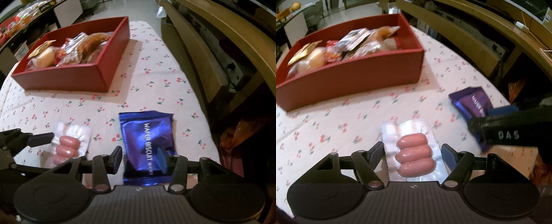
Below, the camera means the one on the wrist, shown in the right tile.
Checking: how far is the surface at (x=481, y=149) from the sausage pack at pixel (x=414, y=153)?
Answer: Approx. 10.4 centimeters.
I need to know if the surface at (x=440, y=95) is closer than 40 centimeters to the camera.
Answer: Yep.
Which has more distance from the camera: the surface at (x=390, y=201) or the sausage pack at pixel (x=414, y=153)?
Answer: The sausage pack at pixel (x=414, y=153).
